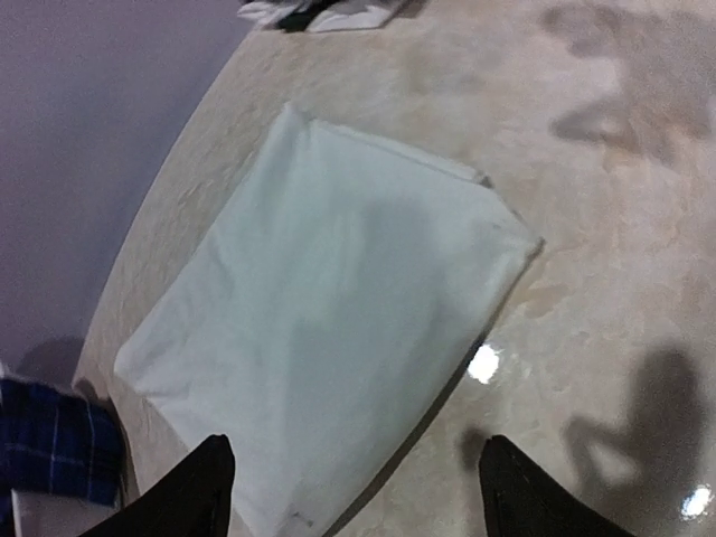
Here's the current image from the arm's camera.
(1) I need the garment at (60,442) at the white cloth at (344,280). Do I move it left or right in the picture?
Solution: right
(2) Which vertical direction in the frame moves the gripper away from the garment at (60,442)?
Solution: up
(3) On the screen, to get to the garment at (60,442), which vertical direction does the white cloth at (344,280) need to take?
Solution: down
